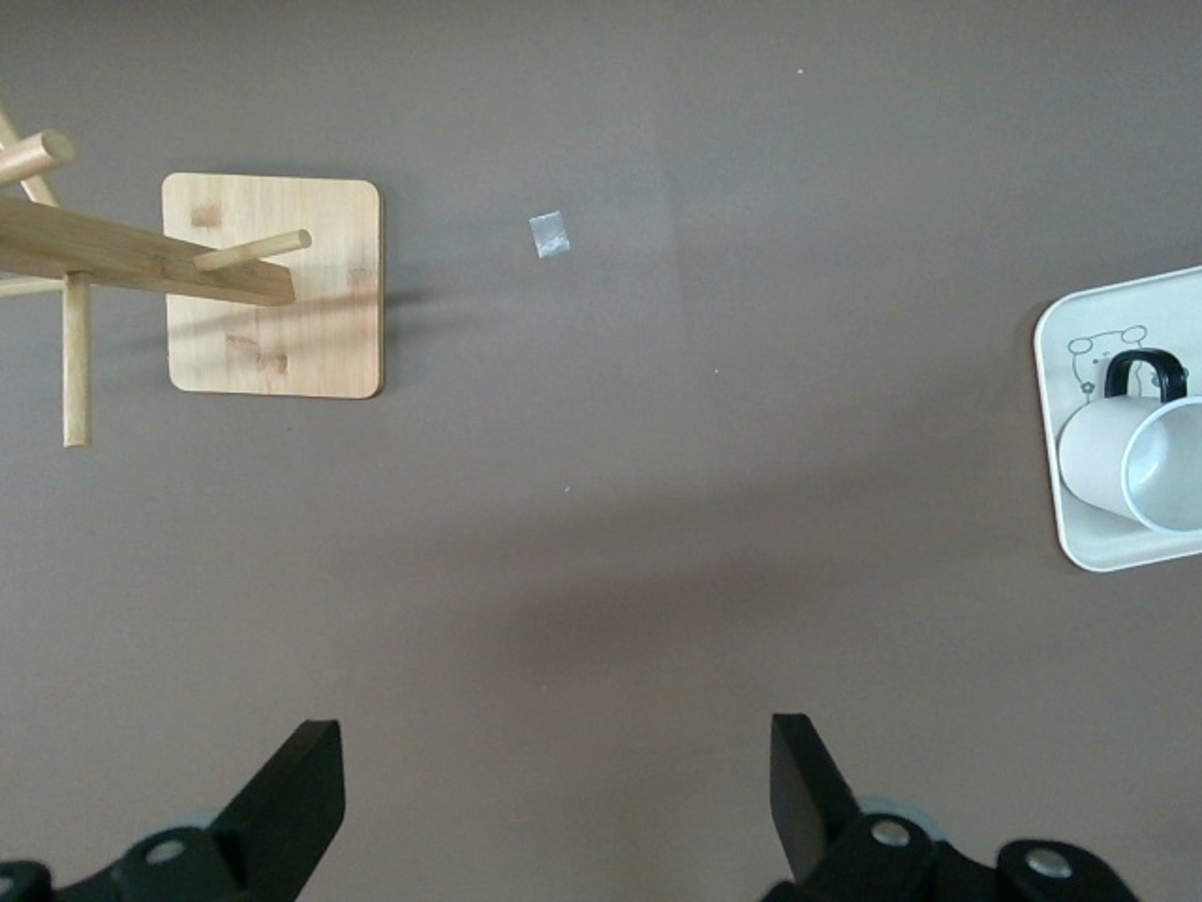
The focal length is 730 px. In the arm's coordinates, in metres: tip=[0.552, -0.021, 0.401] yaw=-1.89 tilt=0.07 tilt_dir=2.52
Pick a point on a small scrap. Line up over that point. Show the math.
Small scrap: pixel (547, 237)
Going straight down, the gripper lands at: (605, 457)
Error right in the image ≈ -0.040 m
Error up in the image ≈ 0.165 m
Image right, in the arm's axes = (cos(yaw), sin(yaw)) = (cos(-1.89), sin(-1.89)) = (-0.314, -0.949)
Image up, in the arm's axes = (-sin(yaw), cos(yaw)) = (0.949, -0.314)
Move = error right × image right + error up × image up = -0.040 × (-0.314, -0.949) + 0.165 × (0.949, -0.314) = (0.169, -0.014) m
New position = tip + move = (0.552, -0.021) + (0.169, -0.014) = (0.721, -0.035) m
Length of the move = √(0.169² + (-0.014)²) = 0.170 m
Already lined up (within 0.02 m)? 0.170 ≥ 0.02, so no
